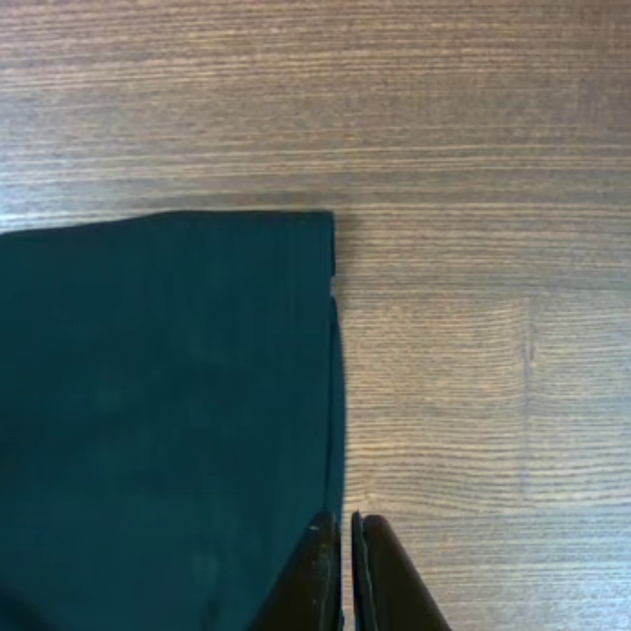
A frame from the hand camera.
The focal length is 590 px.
Q1. Left or right of the gripper: the dark fabric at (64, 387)? Format: JSON
A1. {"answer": "left"}

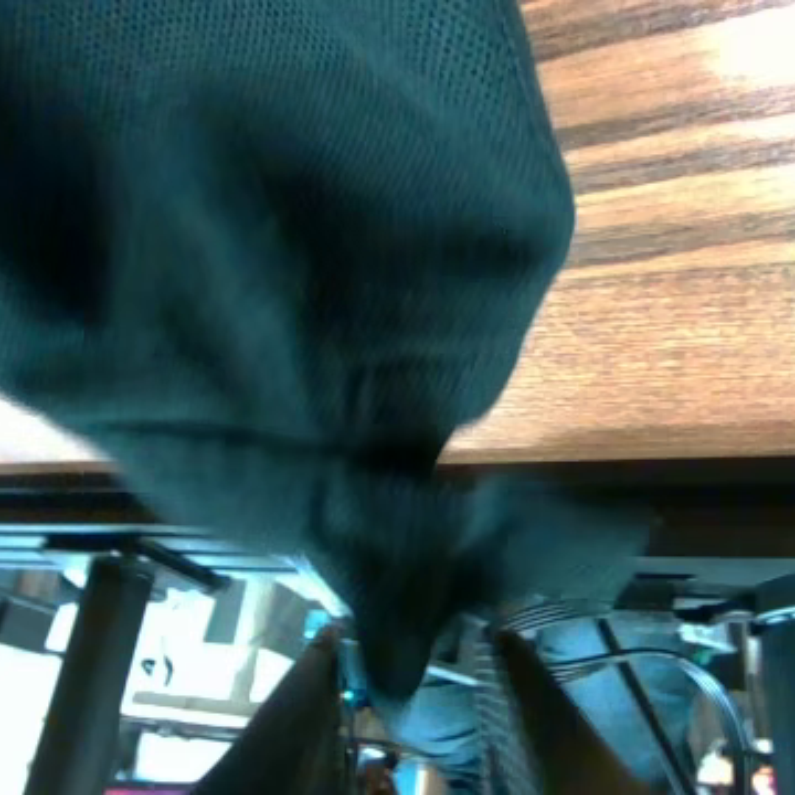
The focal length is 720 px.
Q2. Left or right of the gripper: the dark fabric at (199, 208)? Format: JSON
A2. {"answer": "left"}

